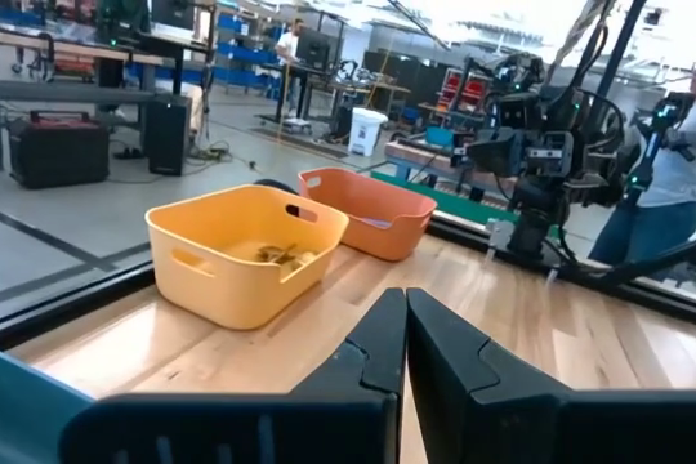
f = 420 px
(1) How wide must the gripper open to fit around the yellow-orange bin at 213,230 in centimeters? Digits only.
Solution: 20
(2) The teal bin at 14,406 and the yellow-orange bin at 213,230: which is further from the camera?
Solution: yellow-orange bin
